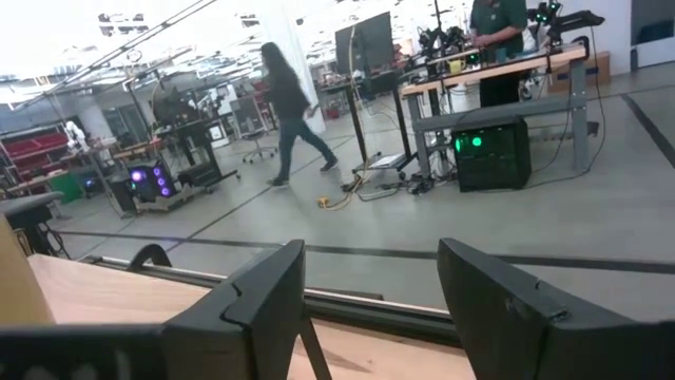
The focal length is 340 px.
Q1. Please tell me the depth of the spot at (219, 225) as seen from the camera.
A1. 3.37 meters

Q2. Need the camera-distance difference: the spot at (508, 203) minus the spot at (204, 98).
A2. -2.73 meters

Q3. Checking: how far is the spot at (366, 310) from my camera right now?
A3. 0.36 meters

